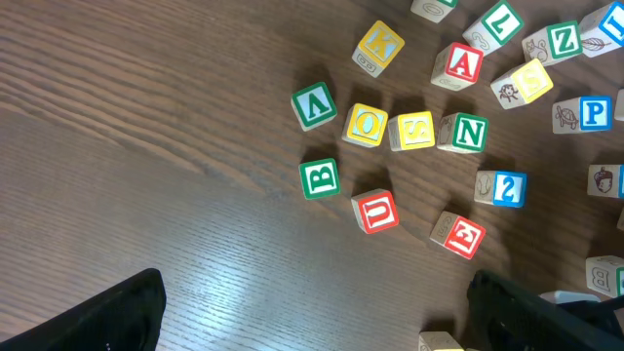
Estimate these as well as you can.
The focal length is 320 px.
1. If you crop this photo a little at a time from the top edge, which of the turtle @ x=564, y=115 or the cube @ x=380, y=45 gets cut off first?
the cube
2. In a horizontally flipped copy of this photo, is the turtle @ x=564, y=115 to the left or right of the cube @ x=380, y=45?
left
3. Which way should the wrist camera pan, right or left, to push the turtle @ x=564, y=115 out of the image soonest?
left
